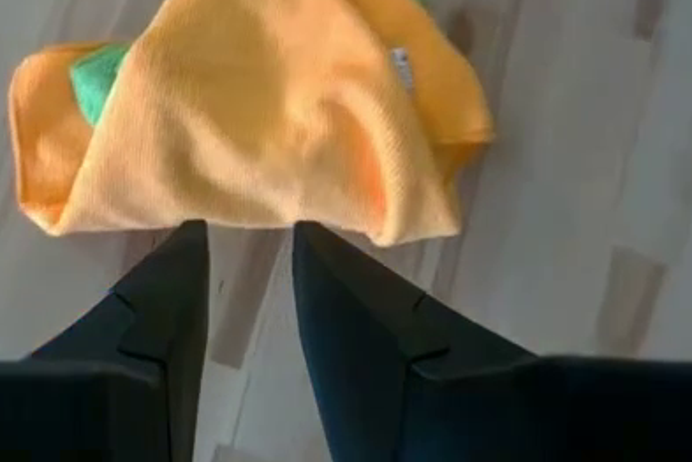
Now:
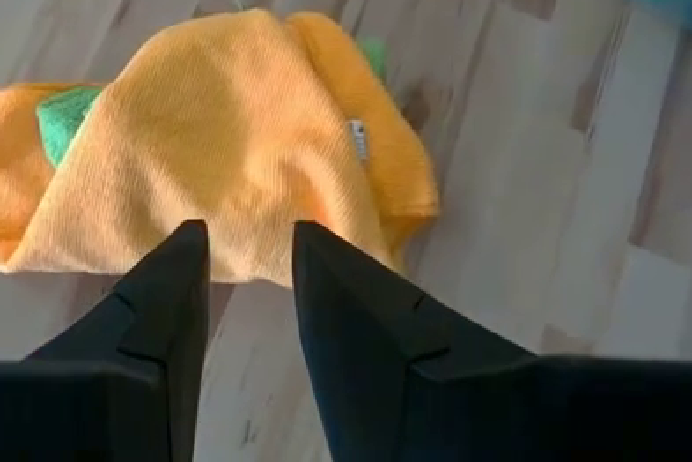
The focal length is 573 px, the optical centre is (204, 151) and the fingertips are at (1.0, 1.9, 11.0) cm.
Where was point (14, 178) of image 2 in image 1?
[55, 142]
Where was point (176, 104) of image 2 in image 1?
[209, 51]
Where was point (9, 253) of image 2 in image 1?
[57, 216]
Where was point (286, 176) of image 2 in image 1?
[329, 114]
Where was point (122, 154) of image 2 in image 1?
[158, 107]
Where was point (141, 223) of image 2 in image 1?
[185, 172]
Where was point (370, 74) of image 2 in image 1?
[410, 1]
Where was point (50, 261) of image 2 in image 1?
[97, 221]
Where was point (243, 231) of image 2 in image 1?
[289, 172]
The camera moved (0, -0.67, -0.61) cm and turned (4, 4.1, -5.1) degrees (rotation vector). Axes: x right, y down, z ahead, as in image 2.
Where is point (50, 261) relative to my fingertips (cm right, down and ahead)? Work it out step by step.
In image 1: (97, 221)
Lens distortion: small, but the point shifts too little to triangulate reliably
Depth ≈ 29.5 cm
Right of the camera = (x − centre x) × depth / focal length = (50 − 204) × 29.5 / 573 = -7.9 cm
Down from the camera = (y − centre y) × depth / focal length = (261 − 151) × 29.5 / 573 = 5.7 cm
From the fingertips = (right, down, depth) − fingertips = (-7.9, 5.7, 29.5) − (1.0, 1.9, 11.0) = (-8.9, 3.8, 18.5) cm
If I closed now, would that point be between the fingertips? no
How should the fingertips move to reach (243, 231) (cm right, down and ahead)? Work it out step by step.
In image 1: (289, 172)
Lens distortion: small, but the point shifts too little to triangulate reliably
Depth ≈ 28.1 cm
Right of the camera = (x − centre x) × depth / focal length = (243 − 204) × 28.1 / 573 = 1.9 cm
Down from the camera = (y − centre y) × depth / focal length = (231 − 151) × 28.1 / 573 = 3.9 cm
From the fingertips = (right, down, depth) − fingertips = (1.9, 3.9, 28.1) − (1.0, 1.9, 11.0) = (0.9, 2.0, 17.1) cm
If I closed now, would that point be between the fingertips? no
